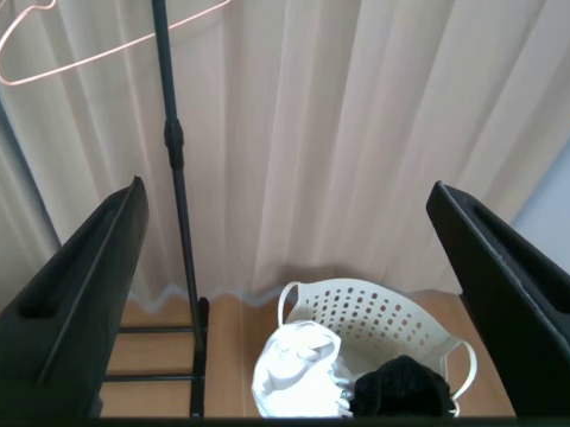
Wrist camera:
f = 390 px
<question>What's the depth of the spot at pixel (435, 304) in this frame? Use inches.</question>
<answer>That's 58.1 inches.</answer>
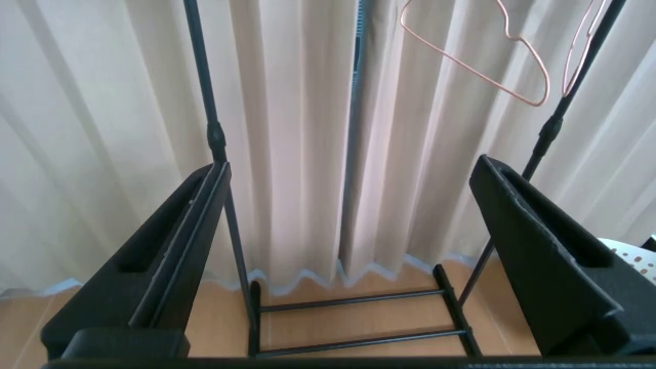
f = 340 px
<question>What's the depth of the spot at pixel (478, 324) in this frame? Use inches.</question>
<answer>That's 48.6 inches.</answer>
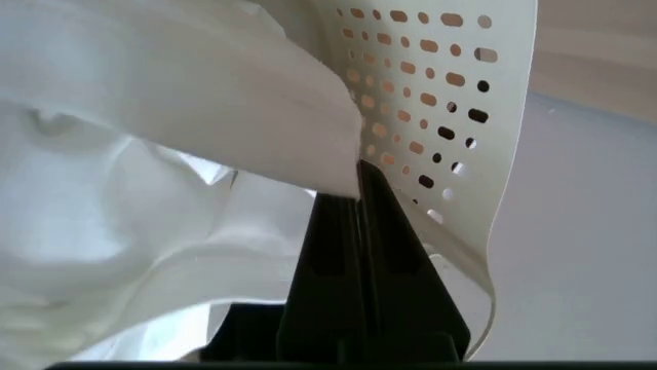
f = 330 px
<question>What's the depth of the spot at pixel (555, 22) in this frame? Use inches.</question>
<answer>That's 22.4 inches.</answer>
